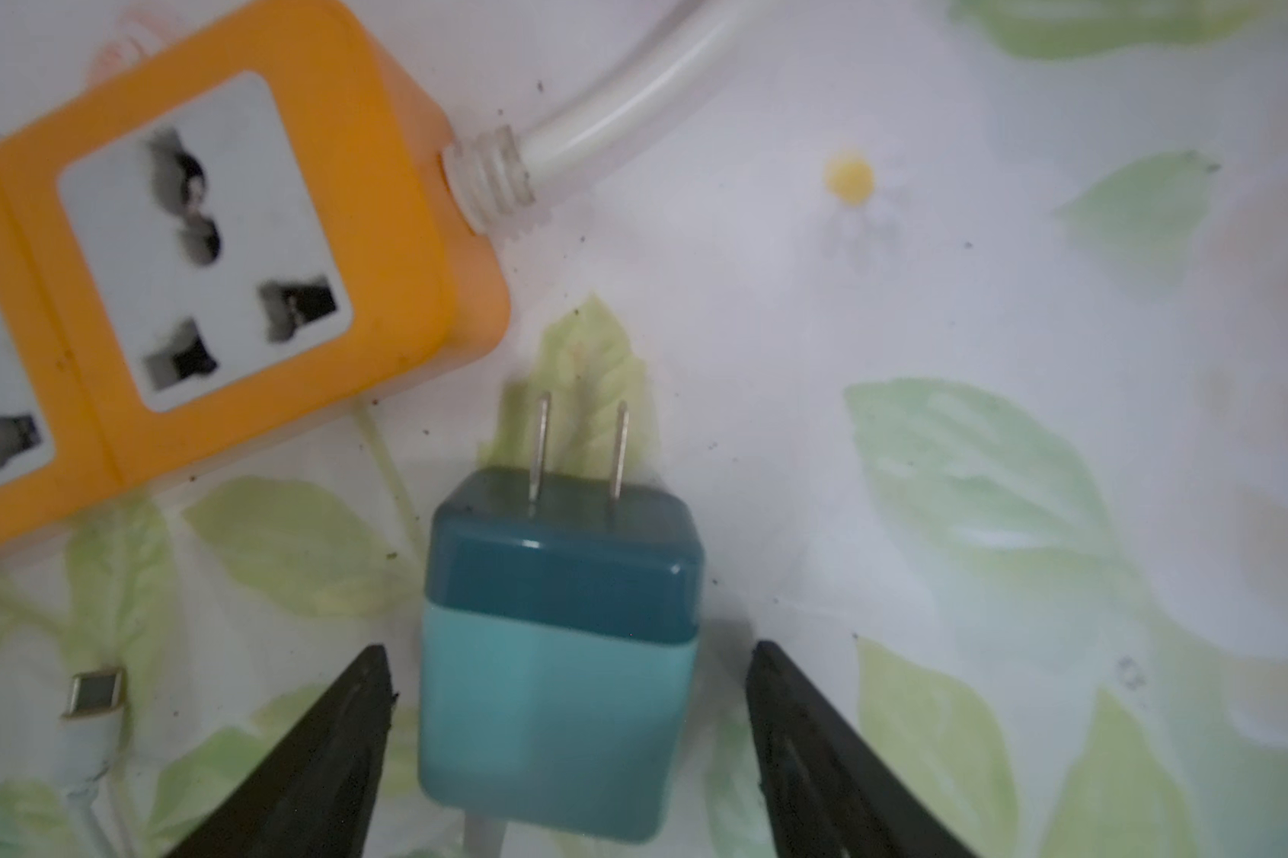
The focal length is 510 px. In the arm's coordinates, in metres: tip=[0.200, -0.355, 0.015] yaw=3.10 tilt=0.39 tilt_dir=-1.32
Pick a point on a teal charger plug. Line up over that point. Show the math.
Teal charger plug: pixel (558, 657)
Going straight down, the gripper lands at: (576, 676)
Offset right in the image ~ -0.002 m
Offset up in the image ~ 0.013 m
Image right, in the arm's axes = (cos(yaw), sin(yaw)) = (cos(3.10), sin(3.10)) = (-0.999, 0.042)
Image up, in the arm's axes = (-sin(yaw), cos(yaw)) = (-0.042, -0.999)
Move = offset right * image right + offset up * image up = -0.002 * (-0.999, 0.042) + 0.013 * (-0.042, -0.999) = (0.001, -0.013) m
New position = tip + move = (0.200, -0.355) + (0.001, -0.013) = (0.201, -0.368) m
Distance to move = sqrt(0.001**2 + (-0.013)**2) = 0.013 m
Lined up to begin with (within 0.02 m)? 0.013 < 0.02, so yes
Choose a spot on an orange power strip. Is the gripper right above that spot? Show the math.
Orange power strip: pixel (175, 277)
Going straight down, the gripper lands at: (576, 676)
Offset right in the image ~ -0.053 m
Offset up in the image ~ 0.067 m
Image right, in the arm's axes = (cos(yaw), sin(yaw)) = (cos(3.10), sin(3.10)) = (-0.999, 0.042)
Image up, in the arm's axes = (-sin(yaw), cos(yaw)) = (-0.042, -0.999)
Move = offset right * image right + offset up * image up = -0.053 * (-0.999, 0.042) + 0.067 * (-0.042, -0.999) = (0.050, -0.069) m
New position = tip + move = (0.200, -0.355) + (0.050, -0.069) = (0.250, -0.424) m
Distance to move = sqrt(0.050**2 + (-0.069)**2) = 0.085 m
Lined up (within 0.02 m)? 0.085 >= 0.02, so no
